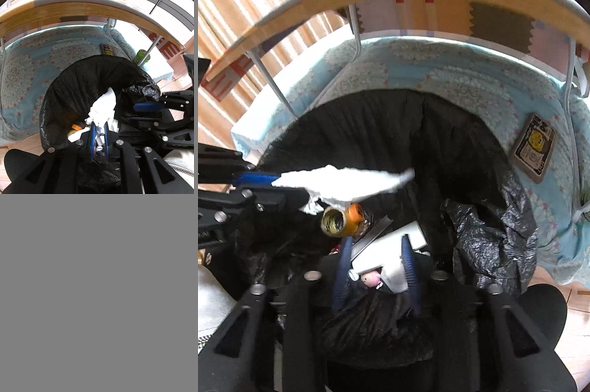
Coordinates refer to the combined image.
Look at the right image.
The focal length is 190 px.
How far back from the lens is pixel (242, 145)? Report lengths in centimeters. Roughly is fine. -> Approx. 59 centimeters.
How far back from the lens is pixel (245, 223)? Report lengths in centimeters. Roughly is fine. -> Approx. 13 centimeters.
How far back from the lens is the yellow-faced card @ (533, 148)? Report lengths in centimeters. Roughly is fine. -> Approx. 26 centimeters.
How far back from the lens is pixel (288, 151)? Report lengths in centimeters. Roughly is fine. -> Approx. 17 centimeters.
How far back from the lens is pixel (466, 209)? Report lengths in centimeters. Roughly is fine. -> Approx. 13 centimeters.
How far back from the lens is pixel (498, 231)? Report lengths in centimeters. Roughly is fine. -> Approx. 10 centimeters.
